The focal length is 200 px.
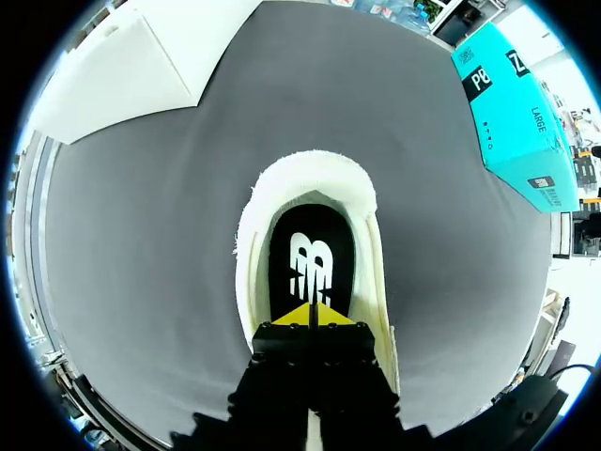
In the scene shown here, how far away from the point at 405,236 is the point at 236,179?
0.565ft

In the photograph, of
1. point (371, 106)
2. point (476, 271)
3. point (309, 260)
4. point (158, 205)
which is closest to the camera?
point (309, 260)

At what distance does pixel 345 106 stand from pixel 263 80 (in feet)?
0.313

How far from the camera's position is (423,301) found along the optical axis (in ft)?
0.630

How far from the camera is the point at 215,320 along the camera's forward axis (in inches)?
6.32

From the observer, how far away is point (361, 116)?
7.09 inches

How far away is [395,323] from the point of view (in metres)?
0.187

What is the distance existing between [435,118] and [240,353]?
1.194 feet

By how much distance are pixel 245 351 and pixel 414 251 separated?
0.669ft

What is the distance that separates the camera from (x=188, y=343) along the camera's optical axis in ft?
0.510

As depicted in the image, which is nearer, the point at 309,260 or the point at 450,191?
the point at 309,260

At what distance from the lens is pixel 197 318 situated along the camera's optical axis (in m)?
0.158

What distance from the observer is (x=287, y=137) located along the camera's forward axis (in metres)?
0.170

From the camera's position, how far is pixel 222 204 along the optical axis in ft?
0.531

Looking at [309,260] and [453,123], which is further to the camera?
[453,123]

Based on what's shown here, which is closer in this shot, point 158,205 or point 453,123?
point 158,205

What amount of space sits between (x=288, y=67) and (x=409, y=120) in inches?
6.15

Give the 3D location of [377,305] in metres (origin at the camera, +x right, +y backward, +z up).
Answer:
(0.036, -0.103, -0.042)

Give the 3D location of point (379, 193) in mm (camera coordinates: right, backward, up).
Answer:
(63, -182, 37)

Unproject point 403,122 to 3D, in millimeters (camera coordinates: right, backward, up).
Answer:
(103, -187, 126)

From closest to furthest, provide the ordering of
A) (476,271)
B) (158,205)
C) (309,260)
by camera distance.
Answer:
(309,260) < (158,205) < (476,271)

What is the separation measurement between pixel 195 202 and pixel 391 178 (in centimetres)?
19.1

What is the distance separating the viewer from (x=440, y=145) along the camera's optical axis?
0.642ft
